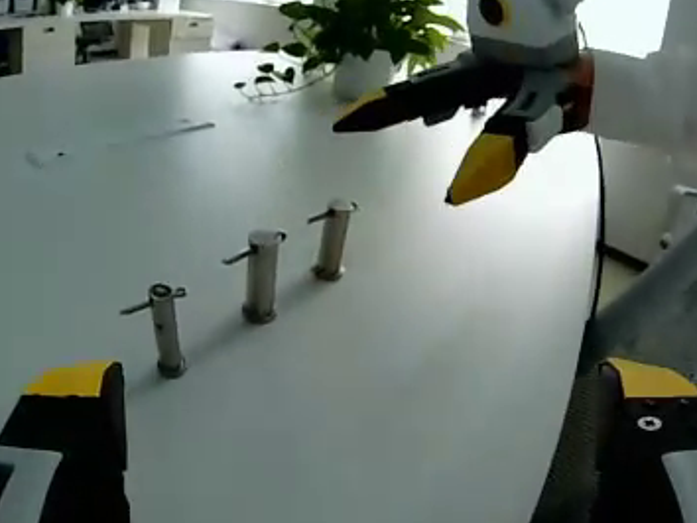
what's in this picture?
three metal pins with small cross pins through their tops stand on a white table, with robot grippers around them and a plant in the background.

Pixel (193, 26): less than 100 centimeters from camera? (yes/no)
No

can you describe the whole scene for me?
it's an indoor space, maybe an office, with a big pale table that has three upright metal pins in a diagonal row. a white robot arm with a black and yellow gripper reaches in from the upper right, and two more black and yellow fingers show at the bottom corners. a leafy green plant in a white pot sits toward the back, with bright light coming in behind it.

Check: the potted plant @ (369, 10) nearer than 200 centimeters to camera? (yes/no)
Yes

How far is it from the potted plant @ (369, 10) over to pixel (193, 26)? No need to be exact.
256 centimeters

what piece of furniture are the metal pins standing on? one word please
table

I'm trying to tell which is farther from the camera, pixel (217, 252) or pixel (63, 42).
Pixel (63, 42)

